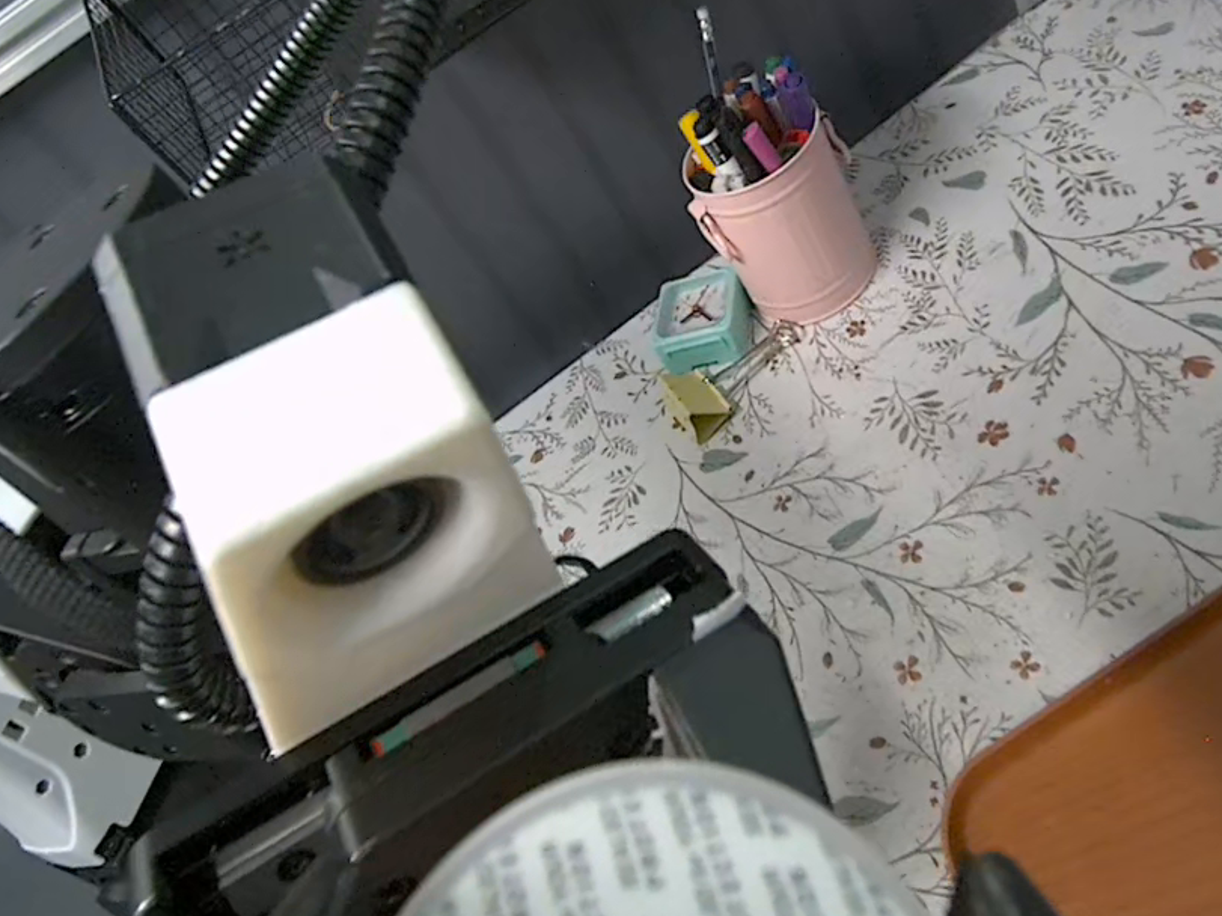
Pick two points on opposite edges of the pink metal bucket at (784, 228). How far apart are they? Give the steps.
Actual size: about 8.3 cm
Opposite edges: (737, 268), (853, 199)
Apparent size = sqrt((853 - 737)^2 + (268 - 199)^2) = 135 px
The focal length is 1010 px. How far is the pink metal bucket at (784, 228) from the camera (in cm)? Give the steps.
Depth = focal length * actual size / apparent size = 1010 * 8.3 / 135 = 62.1 cm
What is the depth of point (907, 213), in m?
0.70
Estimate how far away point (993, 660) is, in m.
0.47
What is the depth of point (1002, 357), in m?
0.58
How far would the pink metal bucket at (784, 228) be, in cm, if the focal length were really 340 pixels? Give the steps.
Depth = focal length * actual size / apparent size = 340 * 8.3 / 135 = 20.9 cm
